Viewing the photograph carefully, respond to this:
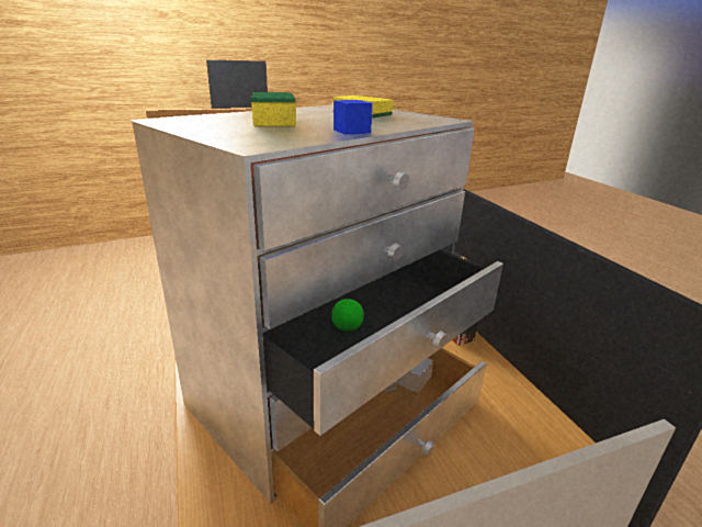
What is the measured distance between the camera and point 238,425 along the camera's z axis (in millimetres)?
727

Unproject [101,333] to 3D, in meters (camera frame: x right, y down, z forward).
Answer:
(-1.308, 0.365, 2.275)

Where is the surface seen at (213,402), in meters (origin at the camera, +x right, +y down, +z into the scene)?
(-0.249, 0.250, 0.784)

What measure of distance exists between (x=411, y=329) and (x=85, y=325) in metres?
2.285

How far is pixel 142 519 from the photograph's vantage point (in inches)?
54.72

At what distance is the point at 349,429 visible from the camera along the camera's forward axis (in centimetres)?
86.1

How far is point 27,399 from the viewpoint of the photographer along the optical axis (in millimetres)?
1842

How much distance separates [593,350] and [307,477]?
2.123ft

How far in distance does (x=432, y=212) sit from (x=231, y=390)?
45.1 cm

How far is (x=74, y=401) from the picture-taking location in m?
1.839

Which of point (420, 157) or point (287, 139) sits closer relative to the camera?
point (287, 139)

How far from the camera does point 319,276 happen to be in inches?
23.96

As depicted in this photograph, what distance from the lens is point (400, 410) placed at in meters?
0.913

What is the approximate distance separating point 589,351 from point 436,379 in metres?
0.335

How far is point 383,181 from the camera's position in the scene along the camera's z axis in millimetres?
639

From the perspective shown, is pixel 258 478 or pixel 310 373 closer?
pixel 310 373

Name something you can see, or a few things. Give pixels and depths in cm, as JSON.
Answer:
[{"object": "block", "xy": [352, 116], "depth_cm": 60.9}, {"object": "sponge", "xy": [273, 109], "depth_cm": 64.6}, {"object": "ball", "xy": [347, 315], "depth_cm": 73.7}]

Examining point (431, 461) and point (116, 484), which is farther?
point (116, 484)
